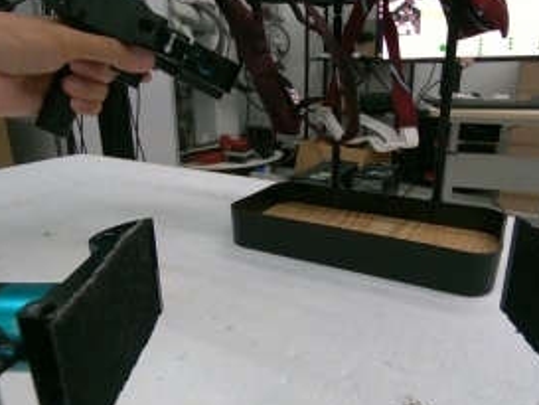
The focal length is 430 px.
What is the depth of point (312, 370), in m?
0.203
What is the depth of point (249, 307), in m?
0.256
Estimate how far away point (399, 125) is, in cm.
27.6
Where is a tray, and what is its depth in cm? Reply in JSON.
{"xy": [362, 247], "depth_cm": 28.9}
